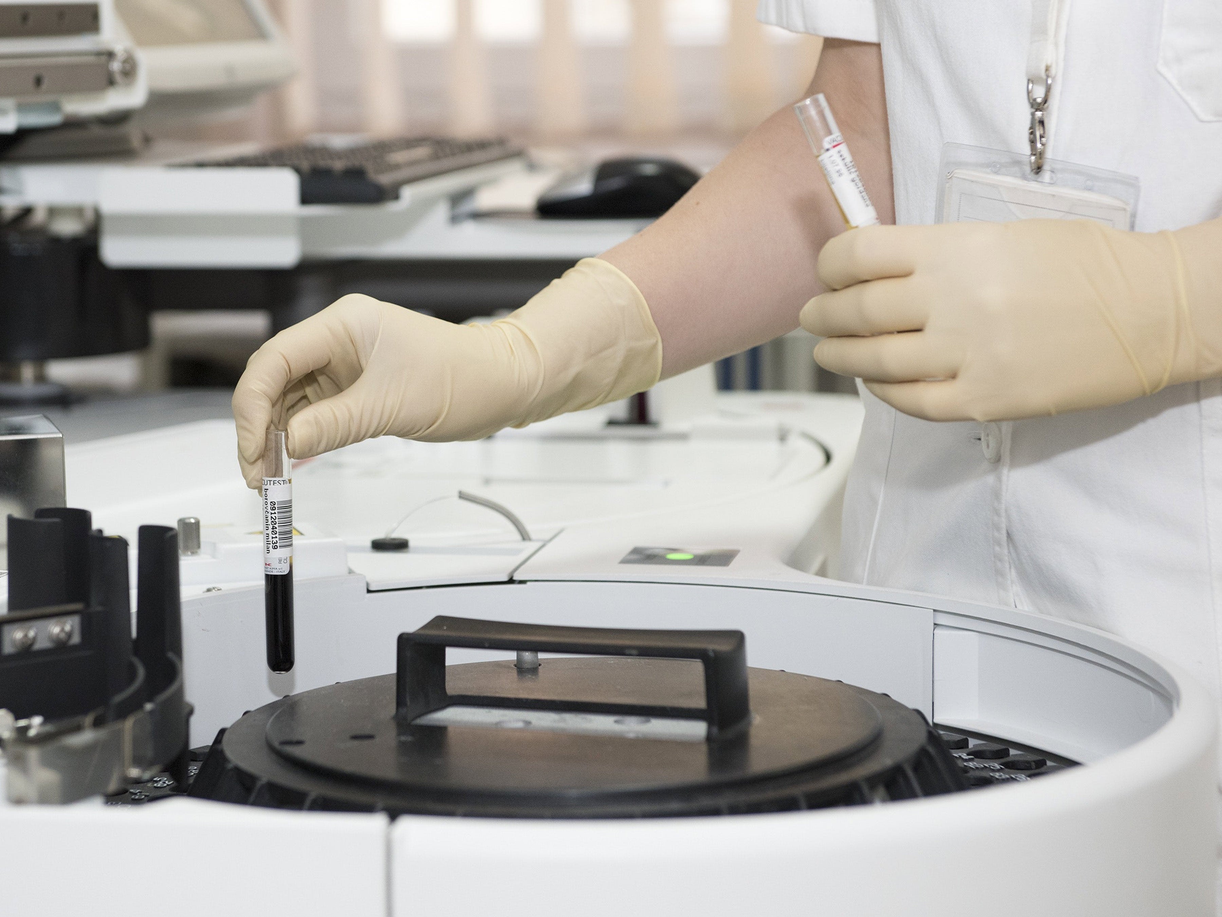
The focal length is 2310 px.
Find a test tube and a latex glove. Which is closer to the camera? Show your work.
Test tube: pixel (279, 552), depth ≈ 98.0 cm
Latex glove: pixel (447, 369), depth ≈ 113.3 cm
Compare the depths: 98.0 < 113.3
Closer to the camera: test tube
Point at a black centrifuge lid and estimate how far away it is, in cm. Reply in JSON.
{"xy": [575, 735], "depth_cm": 84.8}
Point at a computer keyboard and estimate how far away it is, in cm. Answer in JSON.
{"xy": [372, 163], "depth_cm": 187.9}
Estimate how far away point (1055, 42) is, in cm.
107.8
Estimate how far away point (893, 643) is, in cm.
103.0
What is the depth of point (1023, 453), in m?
1.110
